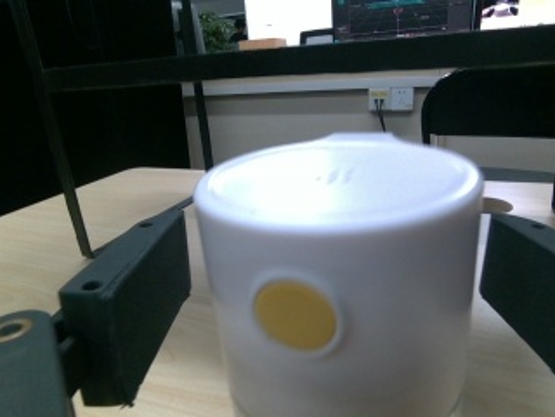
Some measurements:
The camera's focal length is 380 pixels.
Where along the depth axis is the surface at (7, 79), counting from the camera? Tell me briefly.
Close to 1176 mm.
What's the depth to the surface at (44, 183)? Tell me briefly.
Somewhere near 1301 mm.
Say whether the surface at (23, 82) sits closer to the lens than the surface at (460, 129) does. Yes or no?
No.
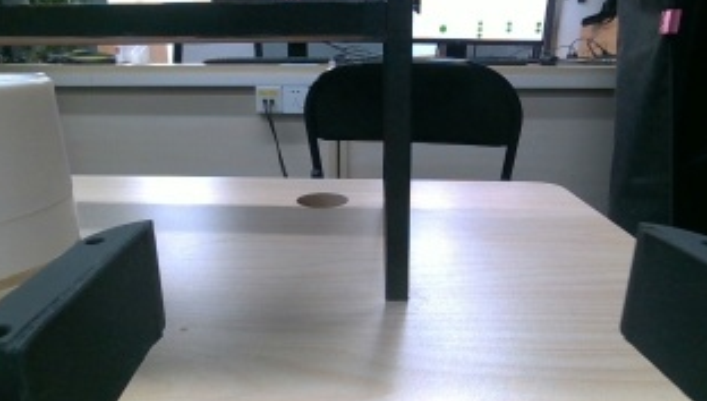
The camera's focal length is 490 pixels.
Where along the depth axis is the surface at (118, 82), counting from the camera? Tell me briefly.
Close to 1479 mm.
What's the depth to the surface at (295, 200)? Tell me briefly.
Somewhere near 479 mm.
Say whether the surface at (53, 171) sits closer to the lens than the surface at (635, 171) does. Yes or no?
Yes.
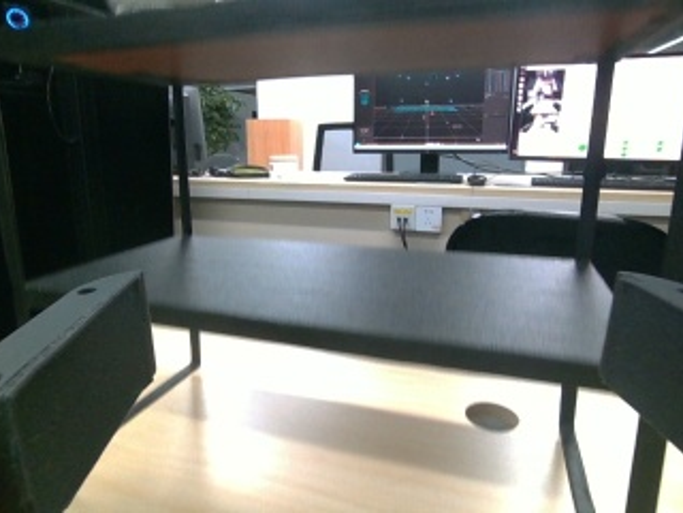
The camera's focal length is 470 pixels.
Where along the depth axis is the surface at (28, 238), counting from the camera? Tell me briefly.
Close to 1340 mm.
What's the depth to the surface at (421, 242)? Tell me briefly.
Somewhere near 1565 mm.
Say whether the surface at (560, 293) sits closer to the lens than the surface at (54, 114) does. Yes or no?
Yes.
